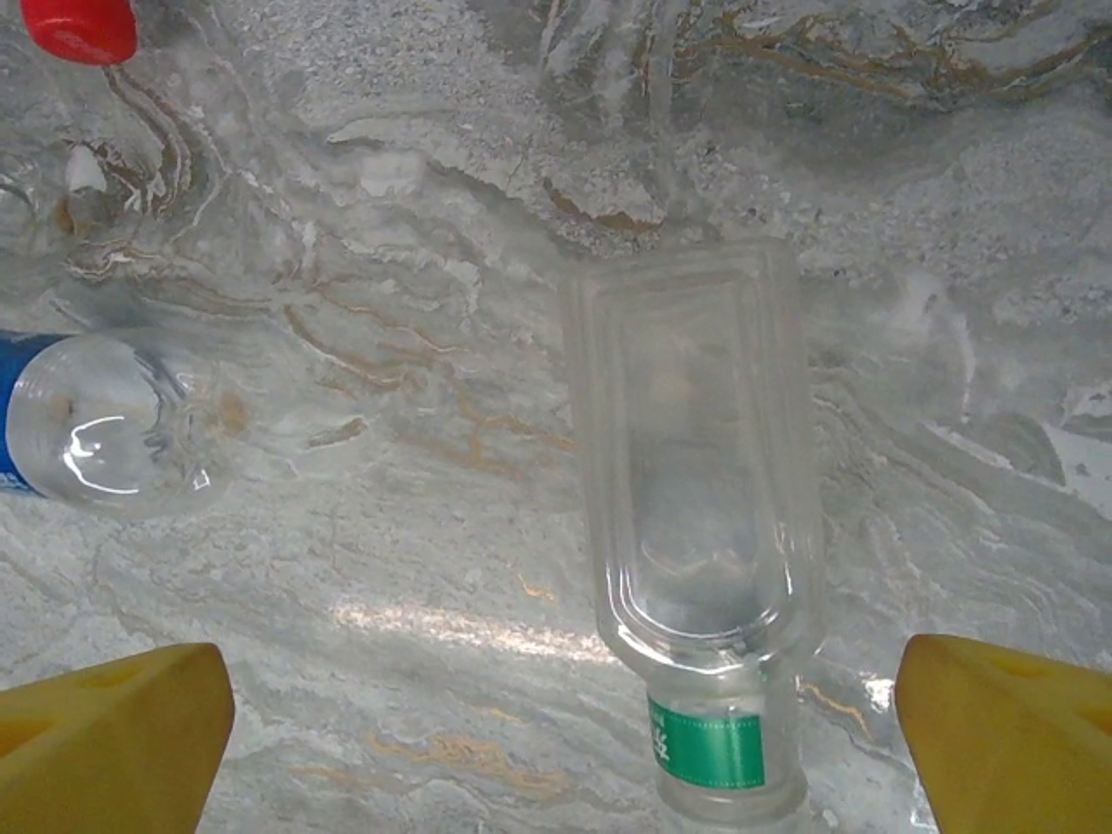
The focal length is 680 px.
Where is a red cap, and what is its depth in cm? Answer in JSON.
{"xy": [79, 26], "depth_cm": 21.1}
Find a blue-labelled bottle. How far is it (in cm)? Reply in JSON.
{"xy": [87, 419], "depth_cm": 21.9}
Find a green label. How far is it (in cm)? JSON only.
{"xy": [713, 747], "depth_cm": 16.7}
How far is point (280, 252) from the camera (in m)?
0.242
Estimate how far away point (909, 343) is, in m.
0.192
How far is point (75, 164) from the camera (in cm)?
26.2
